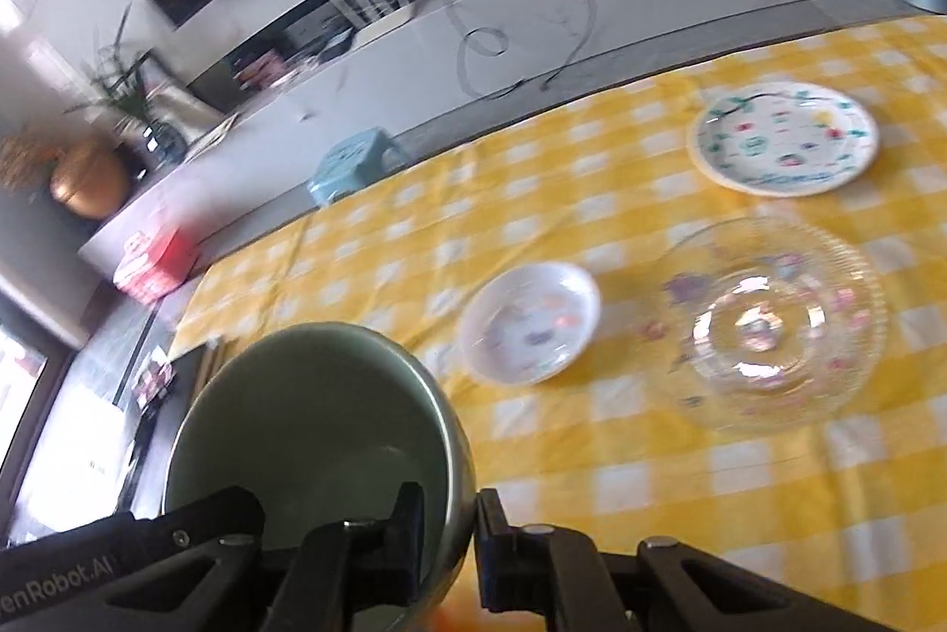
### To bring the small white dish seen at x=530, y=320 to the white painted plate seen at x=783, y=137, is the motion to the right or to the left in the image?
right

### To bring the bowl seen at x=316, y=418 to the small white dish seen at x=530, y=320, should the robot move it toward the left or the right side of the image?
right

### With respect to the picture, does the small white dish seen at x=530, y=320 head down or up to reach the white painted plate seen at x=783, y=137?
up

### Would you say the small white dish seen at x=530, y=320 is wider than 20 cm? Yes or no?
no

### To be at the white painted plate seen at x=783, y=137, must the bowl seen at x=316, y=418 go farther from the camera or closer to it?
farther

